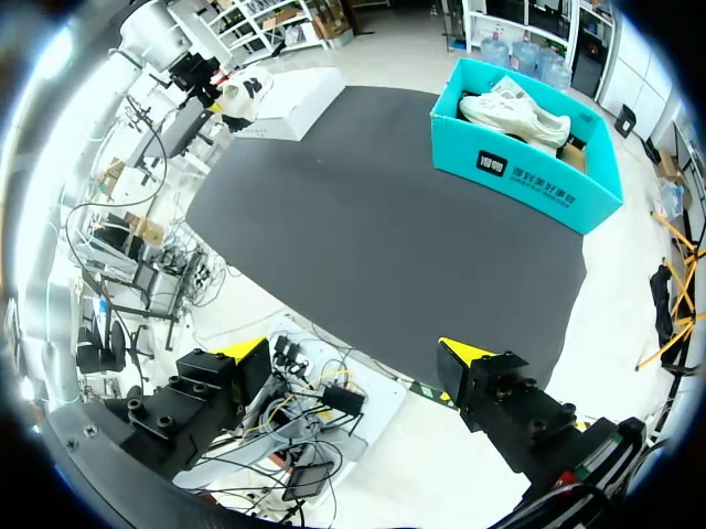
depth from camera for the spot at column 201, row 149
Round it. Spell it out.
Two hundred forty centimetres

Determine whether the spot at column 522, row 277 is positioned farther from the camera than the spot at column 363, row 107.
No

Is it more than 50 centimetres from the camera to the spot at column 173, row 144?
Yes

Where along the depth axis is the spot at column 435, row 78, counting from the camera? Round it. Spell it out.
One hundred fifty-seven centimetres

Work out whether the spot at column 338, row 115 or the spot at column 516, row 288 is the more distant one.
The spot at column 338, row 115

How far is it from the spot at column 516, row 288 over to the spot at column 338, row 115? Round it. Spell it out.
Sixty-seven centimetres

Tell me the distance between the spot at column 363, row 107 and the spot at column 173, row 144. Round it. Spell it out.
One hundred forty-six centimetres

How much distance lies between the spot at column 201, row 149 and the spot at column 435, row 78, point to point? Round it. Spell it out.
Two hundred ninety-four centimetres

